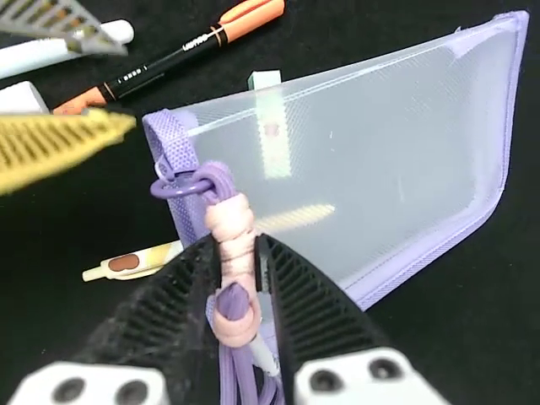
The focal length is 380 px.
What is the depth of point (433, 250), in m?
0.25
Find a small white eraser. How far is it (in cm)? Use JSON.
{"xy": [272, 78], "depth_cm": 22.0}
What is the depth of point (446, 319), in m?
0.25
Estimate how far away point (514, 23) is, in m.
0.26
